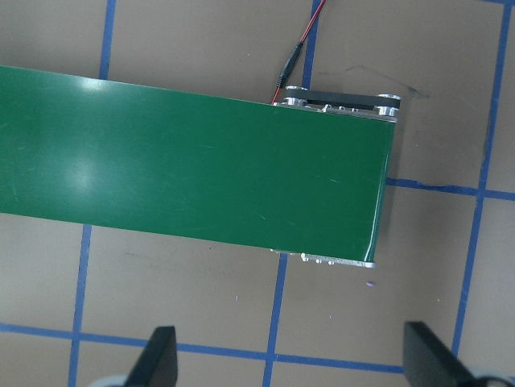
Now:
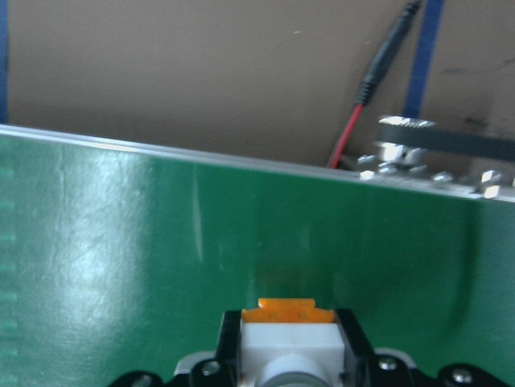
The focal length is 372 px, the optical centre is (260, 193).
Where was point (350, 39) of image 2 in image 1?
[273, 58]
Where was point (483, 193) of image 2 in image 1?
[320, 112]
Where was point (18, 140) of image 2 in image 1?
[129, 88]
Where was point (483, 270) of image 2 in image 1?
[324, 145]
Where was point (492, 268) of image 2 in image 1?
[328, 144]
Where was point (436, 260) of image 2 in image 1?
[304, 140]
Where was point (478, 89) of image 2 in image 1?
[335, 81]
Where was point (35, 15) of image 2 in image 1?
[124, 44]
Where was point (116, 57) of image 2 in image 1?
[162, 64]
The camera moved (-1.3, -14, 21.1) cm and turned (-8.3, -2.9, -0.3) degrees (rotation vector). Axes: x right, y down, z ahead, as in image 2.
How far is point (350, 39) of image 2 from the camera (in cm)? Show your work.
Same point in image 1: (273, 58)
Lens distortion: small
Corrected for the turn = (273, 58) rotated by (8.3, 2.9, 0.3) degrees = (294, -7)
Disparity in x = 294 - 350 = -56 px
Pixels from centre = 294 - 260 = 34 px
Depth = (focal length * move right - pixels from centre * move ahead) / disparity = (372 * (-1.3) - 34 * 21.1) / (-56) = (-483.6 - 717.4) / (-56) = -1201 / (-56) = 21.4 cm
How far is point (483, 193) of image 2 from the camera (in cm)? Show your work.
Same point in image 1: (320, 112)
Lens distortion: small
Corrected for the turn = (320, 112) rotated by (8.3, 2.9, 0.3) degrees = (343, 53)
Disparity in x = 343 - 483 = -140 px
Pixels from centre = 343 - 260 = 83 px
Depth = (focal length * move right - pixels from centre * move ahead) / disparity = (372 * (-1.3) - 83 * 21.1) / (-140) = (-483.6 - 1751.3) / (-140) = -2234.9 / (-140) = 16.0 cm
